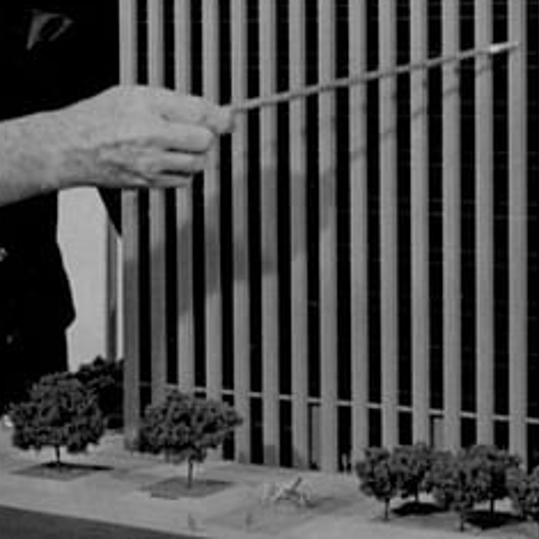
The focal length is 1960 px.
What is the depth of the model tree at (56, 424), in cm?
340.2
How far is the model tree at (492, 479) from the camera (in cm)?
301.4
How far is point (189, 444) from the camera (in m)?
3.26
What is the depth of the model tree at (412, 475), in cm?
304.5
